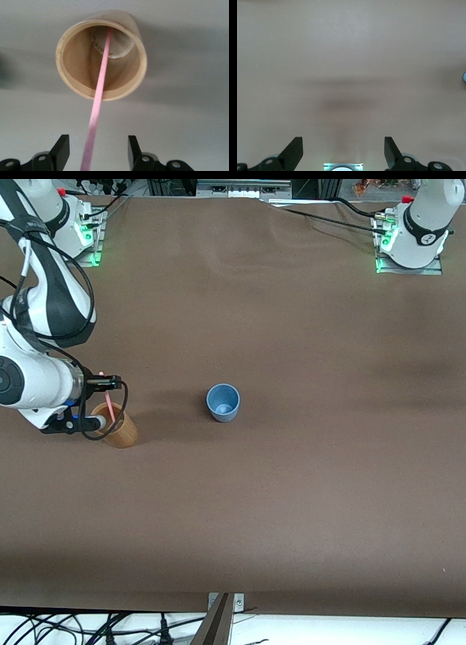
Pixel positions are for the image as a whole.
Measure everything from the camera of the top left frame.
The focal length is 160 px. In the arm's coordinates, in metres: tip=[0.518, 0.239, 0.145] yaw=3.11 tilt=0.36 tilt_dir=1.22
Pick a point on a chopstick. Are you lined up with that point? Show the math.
Chopstick: pixel (96, 117)
Going straight down, the gripper lands at: (112, 81)
Gap right in the image: about -0.001 m
Gap up in the image: about 0.031 m (measured in the arm's xy plane; from this camera angle, the point appears below the landing spot)
Image right, in the arm's axes = (cos(yaw), sin(yaw)) = (cos(3.11), sin(3.11)) = (-1.000, 0.032)
Image up, in the arm's axes = (-sin(yaw), cos(yaw)) = (-0.032, -1.000)
Move = gap right * image right + gap up * image up = -0.001 * (-1.000, 0.032) + 0.031 * (-0.032, -1.000) = (0.000, -0.031) m
Target = tip + move = (0.518, 0.239) + (0.000, -0.031) = (0.518, 0.208) m
Length of the move = sqrt(0.000^2 + (-0.031)^2) = 0.031 m
Lined up (within 0.02 m)? 0.031 >= 0.02, so no
